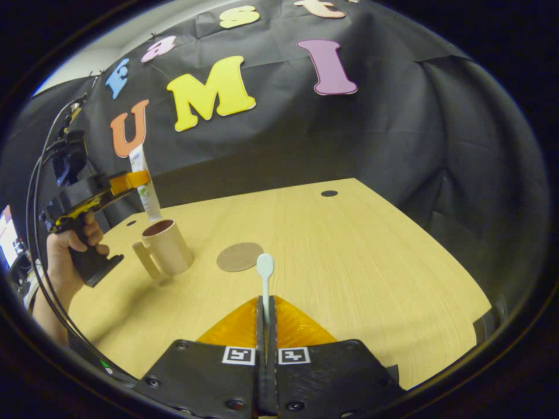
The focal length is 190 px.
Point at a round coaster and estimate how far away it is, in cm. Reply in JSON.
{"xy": [237, 256], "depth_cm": 36.1}
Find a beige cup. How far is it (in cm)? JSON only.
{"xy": [163, 245], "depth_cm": 30.4}
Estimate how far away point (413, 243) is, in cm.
27.6
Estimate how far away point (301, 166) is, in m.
0.710
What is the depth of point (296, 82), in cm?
52.7
